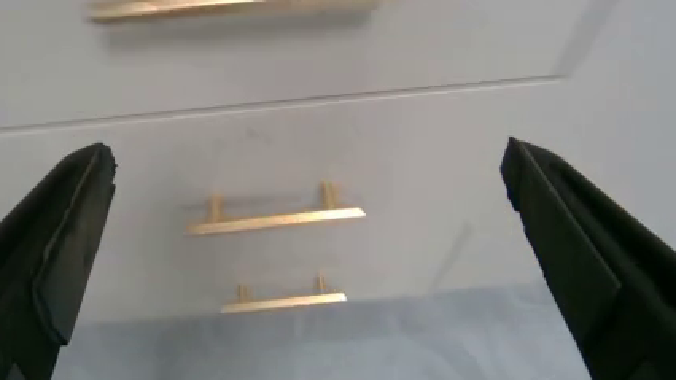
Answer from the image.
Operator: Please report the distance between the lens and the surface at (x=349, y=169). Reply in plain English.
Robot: Around 500 mm.
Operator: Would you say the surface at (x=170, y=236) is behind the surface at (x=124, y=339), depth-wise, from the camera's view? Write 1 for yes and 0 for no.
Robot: 0
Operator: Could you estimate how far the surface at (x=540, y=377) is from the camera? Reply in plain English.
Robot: Roughly 835 mm from the viewpoint.
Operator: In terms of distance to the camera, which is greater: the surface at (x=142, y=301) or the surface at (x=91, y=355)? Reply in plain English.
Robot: That's the surface at (x=91, y=355).
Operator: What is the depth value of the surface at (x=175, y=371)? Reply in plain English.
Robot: It's 822 mm away.
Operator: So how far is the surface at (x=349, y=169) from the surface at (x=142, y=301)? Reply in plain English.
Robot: About 375 mm, straight-line.
